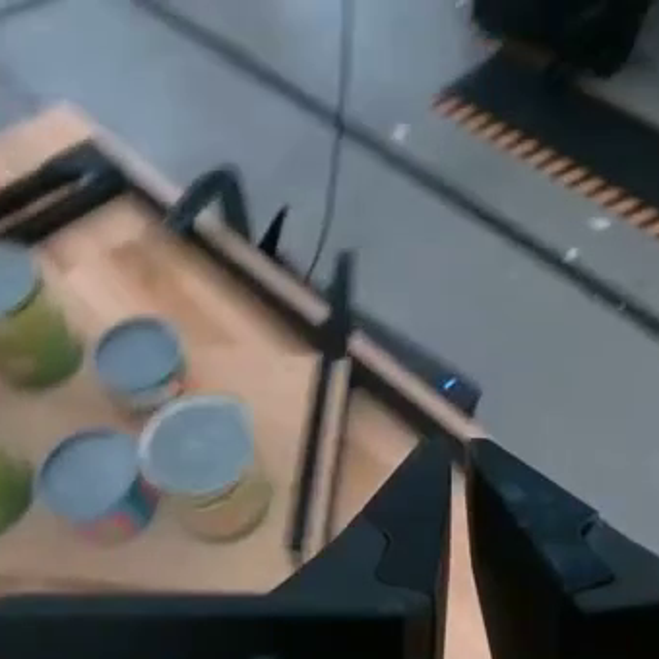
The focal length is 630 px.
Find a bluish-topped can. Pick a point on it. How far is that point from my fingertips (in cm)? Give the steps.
Where the fingertips would meet: pixel (465, 461), depth ~ 10.9 cm
Bluish-topped can: pixel (95, 493), depth ~ 40.8 cm
Ahead = object depth - fingertip depth = 40.8 - 10.9 = 29.9 cm
Right of the fingertips ~ -21.0 cm
Down from the fingertips ~ 7.2 cm
Distance = sqrt(ahead**2 + right**2 + down**2) = sqrt(29.9**2 + (-21.0)**2 + 7.2**2) = 37.2 cm
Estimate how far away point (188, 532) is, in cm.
44.8
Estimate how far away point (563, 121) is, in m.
2.219
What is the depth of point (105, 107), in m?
2.180
